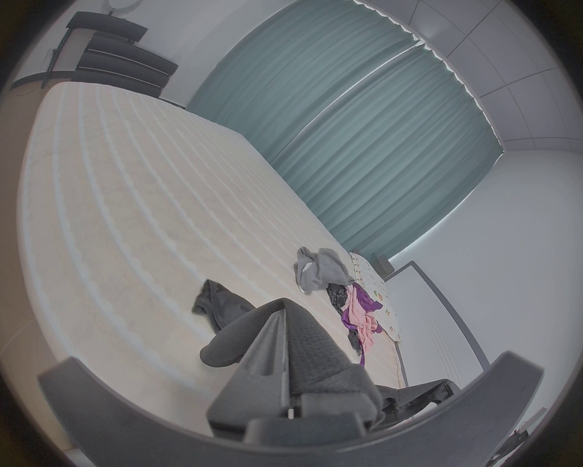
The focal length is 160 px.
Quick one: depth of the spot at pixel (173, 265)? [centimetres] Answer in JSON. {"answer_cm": 22.7}
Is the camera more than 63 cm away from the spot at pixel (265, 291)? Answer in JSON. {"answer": false}
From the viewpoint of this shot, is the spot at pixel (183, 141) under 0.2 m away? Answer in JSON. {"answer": false}
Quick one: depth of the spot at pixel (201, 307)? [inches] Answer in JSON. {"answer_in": 8.6}
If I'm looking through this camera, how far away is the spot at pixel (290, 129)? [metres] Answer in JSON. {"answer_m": 1.471}
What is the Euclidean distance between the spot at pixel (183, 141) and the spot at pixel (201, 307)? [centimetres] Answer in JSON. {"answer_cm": 59.1}
